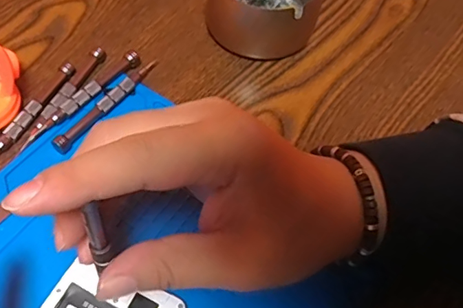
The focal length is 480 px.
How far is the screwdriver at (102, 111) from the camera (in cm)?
34.5
